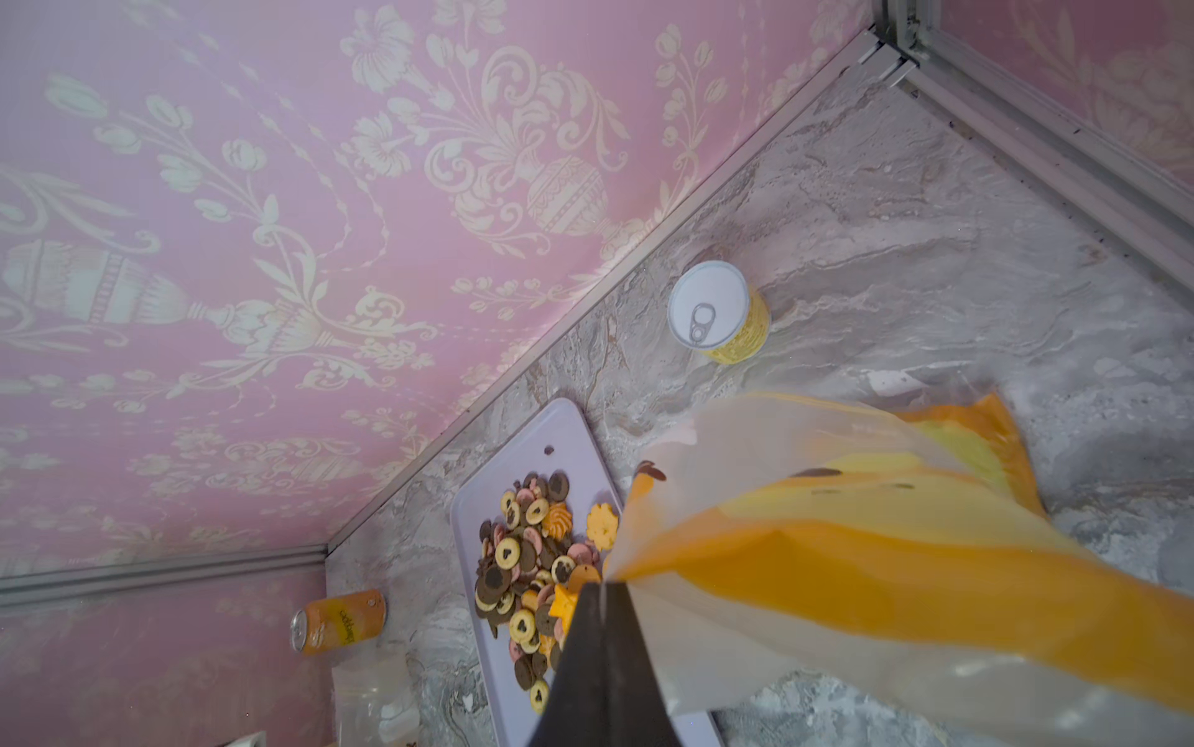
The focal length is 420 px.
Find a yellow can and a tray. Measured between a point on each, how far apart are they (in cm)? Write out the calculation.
Yellow can: pixel (719, 315), depth ≈ 35.7 cm
Tray: pixel (557, 429), depth ≈ 52.3 cm
Gap in the image plane ≈ 19.1 cm
Depth gap = 52.3 − 35.7 = 16.6 cm
Distance = √(gap in the image plane² + depth gap²) = √(19.1² + 16.6²) = 25.3 cm
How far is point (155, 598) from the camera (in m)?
0.686
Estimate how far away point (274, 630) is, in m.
0.773
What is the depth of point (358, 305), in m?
0.439
